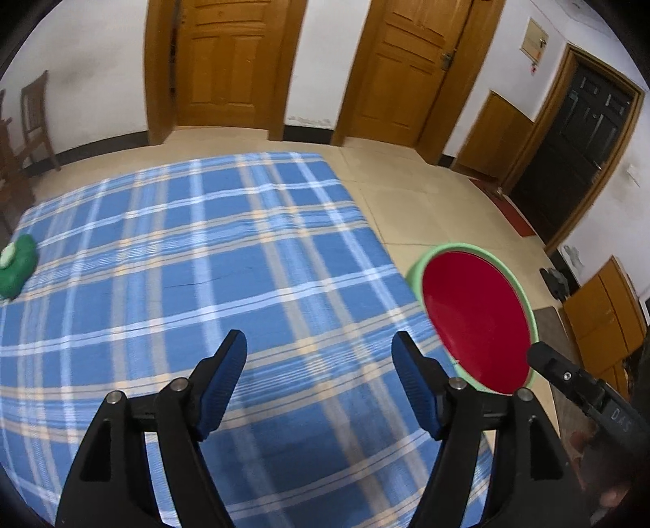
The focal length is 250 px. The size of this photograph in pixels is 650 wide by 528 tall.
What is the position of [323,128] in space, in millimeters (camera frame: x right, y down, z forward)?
(10, -981, 1548)

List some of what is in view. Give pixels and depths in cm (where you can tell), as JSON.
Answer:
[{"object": "blue plaid tablecloth", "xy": [183, 284], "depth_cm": 19.2}, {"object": "cabinet", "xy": [601, 309]}]

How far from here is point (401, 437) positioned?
14.7 cm

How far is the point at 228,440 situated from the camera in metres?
0.128

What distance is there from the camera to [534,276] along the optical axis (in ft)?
4.255

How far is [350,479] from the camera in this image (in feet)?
0.406

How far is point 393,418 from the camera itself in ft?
0.515

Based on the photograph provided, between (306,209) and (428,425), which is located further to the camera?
(306,209)

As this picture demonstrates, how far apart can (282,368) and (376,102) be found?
205.4 cm

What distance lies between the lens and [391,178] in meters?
1.537

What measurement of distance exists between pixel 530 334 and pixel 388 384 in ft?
0.946

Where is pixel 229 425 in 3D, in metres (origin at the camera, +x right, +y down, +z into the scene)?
(-0.062, 0.105, 0.135)

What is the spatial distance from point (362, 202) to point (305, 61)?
38.24 inches

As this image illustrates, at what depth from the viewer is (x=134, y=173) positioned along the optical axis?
0.890ft

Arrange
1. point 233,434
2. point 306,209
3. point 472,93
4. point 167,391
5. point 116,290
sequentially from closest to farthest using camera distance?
point 167,391, point 233,434, point 116,290, point 306,209, point 472,93

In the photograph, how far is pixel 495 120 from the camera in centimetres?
150.0

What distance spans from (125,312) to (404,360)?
0.698 ft

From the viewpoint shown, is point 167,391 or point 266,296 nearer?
point 167,391
